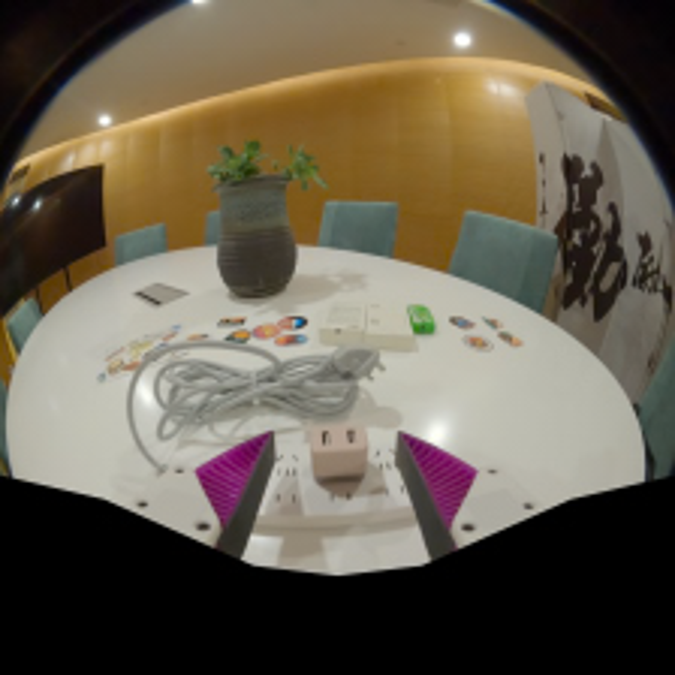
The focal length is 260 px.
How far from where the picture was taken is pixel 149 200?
2289 millimetres

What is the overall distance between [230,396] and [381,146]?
2719 millimetres

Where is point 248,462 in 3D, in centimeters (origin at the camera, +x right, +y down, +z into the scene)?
(-4.8, 6.8, 12.5)

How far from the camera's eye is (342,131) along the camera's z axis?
85.22 inches

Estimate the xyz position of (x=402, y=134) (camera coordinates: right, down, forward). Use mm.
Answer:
(615, -1936, 1900)

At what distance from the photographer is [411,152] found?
6.431 ft

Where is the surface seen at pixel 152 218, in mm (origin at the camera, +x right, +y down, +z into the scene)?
(-2338, -1487, 2430)

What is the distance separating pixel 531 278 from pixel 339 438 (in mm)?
1028

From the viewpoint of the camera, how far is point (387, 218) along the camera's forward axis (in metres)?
1.280

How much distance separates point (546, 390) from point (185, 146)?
372.5 centimetres

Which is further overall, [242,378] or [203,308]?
[203,308]

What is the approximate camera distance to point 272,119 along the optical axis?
7.065ft

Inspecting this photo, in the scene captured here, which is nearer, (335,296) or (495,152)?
(335,296)

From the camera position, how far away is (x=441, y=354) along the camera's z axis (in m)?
0.397

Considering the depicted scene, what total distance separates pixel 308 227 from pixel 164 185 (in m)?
1.992

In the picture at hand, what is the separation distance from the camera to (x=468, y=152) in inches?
64.83

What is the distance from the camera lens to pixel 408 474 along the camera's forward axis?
0.126 meters

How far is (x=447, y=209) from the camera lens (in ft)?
6.725

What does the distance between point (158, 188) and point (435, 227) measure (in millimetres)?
3250

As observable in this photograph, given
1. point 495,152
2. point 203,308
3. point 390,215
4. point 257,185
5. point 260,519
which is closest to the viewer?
point 260,519

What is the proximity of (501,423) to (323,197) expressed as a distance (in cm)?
289.1

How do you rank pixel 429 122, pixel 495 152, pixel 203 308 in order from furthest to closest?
pixel 429 122 → pixel 495 152 → pixel 203 308

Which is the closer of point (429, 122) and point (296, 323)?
point (296, 323)
